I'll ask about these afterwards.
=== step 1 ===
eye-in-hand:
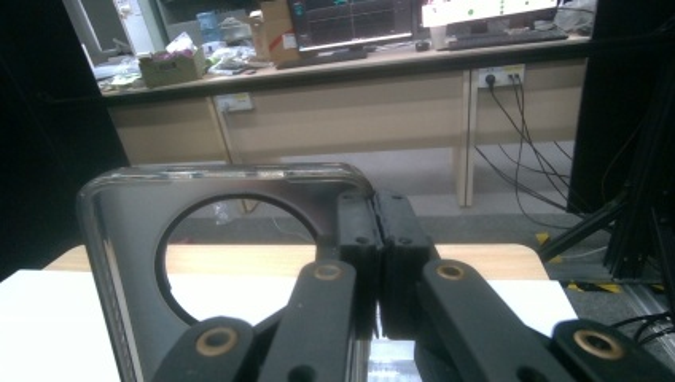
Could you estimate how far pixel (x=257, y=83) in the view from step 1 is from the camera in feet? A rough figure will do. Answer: 4 feet, roughly.
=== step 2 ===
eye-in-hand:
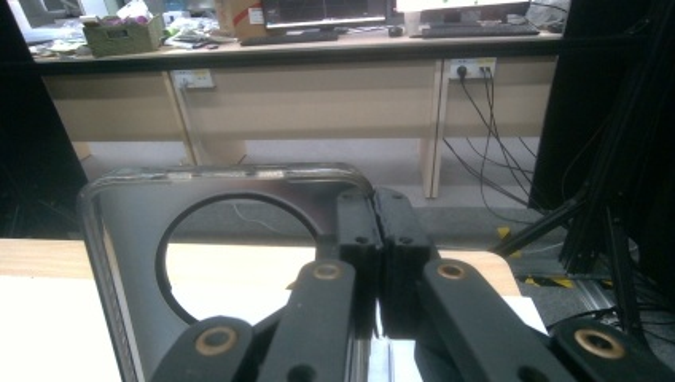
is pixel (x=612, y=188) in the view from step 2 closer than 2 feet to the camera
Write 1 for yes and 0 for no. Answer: 0
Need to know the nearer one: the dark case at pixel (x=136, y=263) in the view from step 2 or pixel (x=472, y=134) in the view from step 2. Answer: Pretty sure it's the dark case at pixel (x=136, y=263) in the view from step 2.
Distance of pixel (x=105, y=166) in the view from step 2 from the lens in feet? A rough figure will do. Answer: It's about 8 feet away.
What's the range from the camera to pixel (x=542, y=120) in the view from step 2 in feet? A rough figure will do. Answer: I'd estimate 5 feet.
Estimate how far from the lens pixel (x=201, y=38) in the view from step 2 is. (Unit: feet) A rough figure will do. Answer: Estimated at 5 feet.
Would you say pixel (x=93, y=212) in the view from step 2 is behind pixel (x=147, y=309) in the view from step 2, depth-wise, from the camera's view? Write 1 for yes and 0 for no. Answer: 0
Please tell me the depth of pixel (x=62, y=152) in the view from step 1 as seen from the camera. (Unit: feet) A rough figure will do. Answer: About 4 feet.
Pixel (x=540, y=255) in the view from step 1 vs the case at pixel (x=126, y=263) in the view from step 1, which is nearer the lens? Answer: The case at pixel (x=126, y=263) in the view from step 1, it seems.
